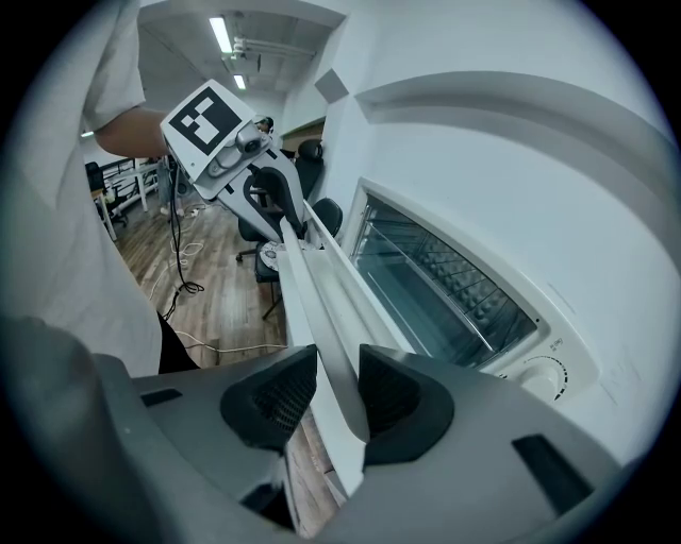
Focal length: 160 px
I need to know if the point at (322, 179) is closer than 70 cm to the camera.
no

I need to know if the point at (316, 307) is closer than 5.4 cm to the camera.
no

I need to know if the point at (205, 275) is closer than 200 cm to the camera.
yes

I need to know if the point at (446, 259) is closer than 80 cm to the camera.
yes

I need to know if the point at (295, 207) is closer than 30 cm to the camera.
yes

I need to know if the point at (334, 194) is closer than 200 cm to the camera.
yes

